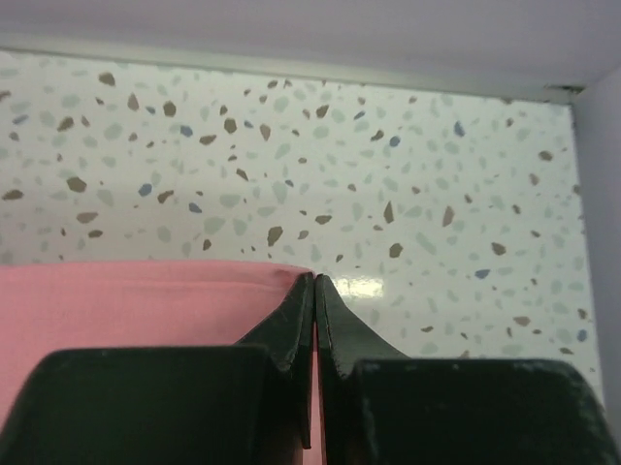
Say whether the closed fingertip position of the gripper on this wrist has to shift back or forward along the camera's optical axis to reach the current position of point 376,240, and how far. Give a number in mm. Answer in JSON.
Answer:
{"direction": "forward", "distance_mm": 293}

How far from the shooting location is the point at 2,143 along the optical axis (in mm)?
401

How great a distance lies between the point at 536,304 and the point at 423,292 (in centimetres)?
14.4

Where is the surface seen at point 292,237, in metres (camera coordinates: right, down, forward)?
(-0.029, -0.001, 0.429)

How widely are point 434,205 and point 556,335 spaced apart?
0.703 feet

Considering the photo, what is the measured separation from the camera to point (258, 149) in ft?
1.448

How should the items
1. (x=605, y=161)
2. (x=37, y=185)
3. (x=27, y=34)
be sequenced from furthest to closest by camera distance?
(x=605, y=161) → (x=27, y=34) → (x=37, y=185)

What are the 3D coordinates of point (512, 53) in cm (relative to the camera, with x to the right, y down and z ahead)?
(24.0, -22.9, 46.6)

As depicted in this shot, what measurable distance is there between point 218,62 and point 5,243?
0.992 feet

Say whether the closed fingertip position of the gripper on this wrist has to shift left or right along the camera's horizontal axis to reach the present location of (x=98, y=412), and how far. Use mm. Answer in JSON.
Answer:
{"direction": "left", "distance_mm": 16}

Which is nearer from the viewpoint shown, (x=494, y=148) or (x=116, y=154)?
(x=116, y=154)

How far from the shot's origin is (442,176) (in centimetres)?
47.0

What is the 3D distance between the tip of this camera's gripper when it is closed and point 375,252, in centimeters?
29.8

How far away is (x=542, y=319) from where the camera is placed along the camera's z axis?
0.455 metres

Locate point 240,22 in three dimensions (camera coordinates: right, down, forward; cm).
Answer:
(-8.8, -24.2, 42.4)

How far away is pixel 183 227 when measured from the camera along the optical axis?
0.413 m

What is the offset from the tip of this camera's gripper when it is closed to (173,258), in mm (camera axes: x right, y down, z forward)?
(-153, 3, 256)

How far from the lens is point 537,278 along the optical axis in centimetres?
46.3

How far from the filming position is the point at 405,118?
0.476 meters

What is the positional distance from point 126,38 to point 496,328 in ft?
1.798

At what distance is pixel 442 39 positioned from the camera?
44.3 centimetres

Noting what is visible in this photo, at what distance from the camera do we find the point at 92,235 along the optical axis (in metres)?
0.398

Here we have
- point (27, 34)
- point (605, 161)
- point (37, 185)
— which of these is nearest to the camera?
point (37, 185)

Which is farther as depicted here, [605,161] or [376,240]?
[605,161]

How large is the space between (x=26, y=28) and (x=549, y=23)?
1.914 feet

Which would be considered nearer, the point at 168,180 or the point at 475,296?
the point at 168,180

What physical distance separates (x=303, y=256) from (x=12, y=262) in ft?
0.974
